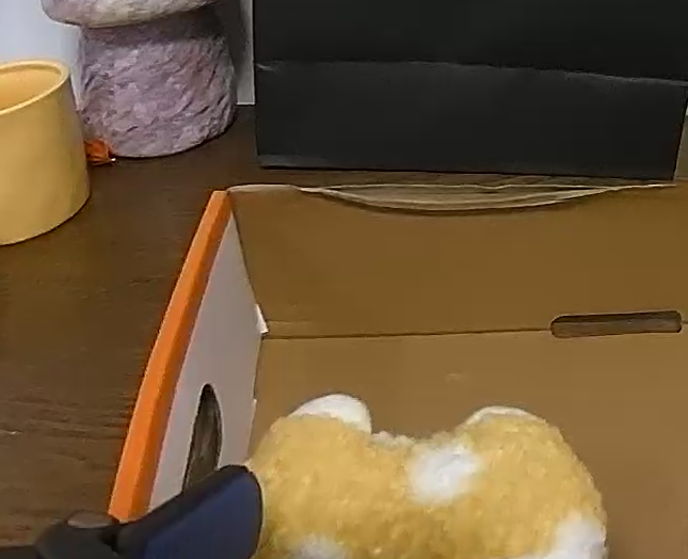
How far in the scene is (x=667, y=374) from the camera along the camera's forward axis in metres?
0.31

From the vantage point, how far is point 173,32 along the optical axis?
47.0cm

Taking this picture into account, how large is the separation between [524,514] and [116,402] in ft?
0.62

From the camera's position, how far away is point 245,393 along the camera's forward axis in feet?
1.00

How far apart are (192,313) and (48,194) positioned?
0.735ft

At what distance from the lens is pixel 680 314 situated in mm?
330

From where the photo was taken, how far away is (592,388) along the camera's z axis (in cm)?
30.5

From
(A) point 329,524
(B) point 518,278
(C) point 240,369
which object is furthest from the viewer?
(B) point 518,278

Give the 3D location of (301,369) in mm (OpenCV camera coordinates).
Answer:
(-18, 37, 327)

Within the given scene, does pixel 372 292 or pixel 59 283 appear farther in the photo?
pixel 59 283

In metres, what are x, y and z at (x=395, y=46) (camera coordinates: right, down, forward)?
(0.026, -0.132, 0.439)

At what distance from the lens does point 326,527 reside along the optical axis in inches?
8.00

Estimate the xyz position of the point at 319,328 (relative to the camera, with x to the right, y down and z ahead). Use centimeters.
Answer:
(-1.1, 2.0, 34.0)

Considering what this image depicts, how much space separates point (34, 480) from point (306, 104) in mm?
268

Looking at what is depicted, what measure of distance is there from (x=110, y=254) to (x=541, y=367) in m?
0.23

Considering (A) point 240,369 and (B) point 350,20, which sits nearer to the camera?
(A) point 240,369

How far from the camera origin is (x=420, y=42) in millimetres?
436

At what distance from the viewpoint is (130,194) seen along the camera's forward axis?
0.47 meters

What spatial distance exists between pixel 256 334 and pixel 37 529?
0.12m

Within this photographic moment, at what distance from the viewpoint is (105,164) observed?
0.50 m

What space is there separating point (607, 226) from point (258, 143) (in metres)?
0.24

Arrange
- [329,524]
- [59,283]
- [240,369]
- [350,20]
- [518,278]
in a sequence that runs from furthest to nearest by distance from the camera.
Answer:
[350,20], [59,283], [518,278], [240,369], [329,524]

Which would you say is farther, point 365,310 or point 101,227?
point 101,227
